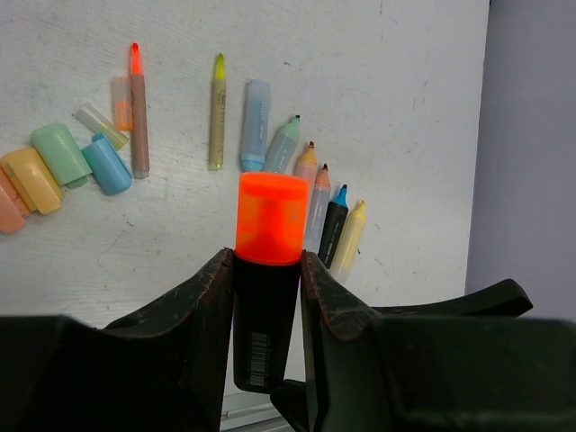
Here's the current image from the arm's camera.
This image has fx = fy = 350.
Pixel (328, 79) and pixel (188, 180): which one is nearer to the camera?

Pixel (188, 180)

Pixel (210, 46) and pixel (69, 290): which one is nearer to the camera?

Pixel (69, 290)

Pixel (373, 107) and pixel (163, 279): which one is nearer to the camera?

Pixel (163, 279)

